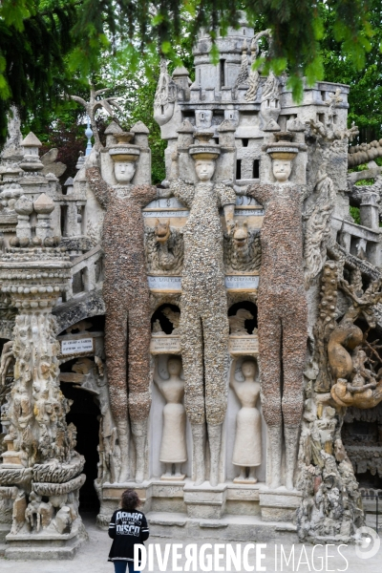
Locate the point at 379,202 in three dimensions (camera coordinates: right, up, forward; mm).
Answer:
(3155, 1398, 20000)

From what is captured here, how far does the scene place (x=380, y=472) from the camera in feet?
63.9

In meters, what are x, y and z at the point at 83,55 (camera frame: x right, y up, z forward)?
(-0.91, 1.95, 10.12)

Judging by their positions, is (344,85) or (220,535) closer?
(220,535)

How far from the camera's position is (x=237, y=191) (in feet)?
56.5

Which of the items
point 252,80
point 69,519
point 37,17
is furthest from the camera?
point 252,80

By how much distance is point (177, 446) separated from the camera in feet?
58.0

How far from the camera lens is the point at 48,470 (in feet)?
51.8

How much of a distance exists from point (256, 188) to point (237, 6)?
687 centimetres

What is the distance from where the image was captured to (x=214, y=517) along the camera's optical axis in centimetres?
1725

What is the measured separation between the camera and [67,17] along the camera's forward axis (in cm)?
1315

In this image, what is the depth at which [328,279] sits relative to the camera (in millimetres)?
17312

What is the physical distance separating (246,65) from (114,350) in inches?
370

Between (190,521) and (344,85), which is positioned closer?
(190,521)

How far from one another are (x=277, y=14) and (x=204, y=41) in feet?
48.1

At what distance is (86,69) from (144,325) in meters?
7.59

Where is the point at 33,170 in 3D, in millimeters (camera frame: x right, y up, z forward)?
(-2264, 1672, 17234)

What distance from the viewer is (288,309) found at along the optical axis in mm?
16984

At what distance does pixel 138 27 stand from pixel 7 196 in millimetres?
9362

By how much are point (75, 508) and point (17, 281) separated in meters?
3.20

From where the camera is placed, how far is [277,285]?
667 inches

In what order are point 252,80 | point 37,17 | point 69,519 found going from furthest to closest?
point 252,80
point 69,519
point 37,17
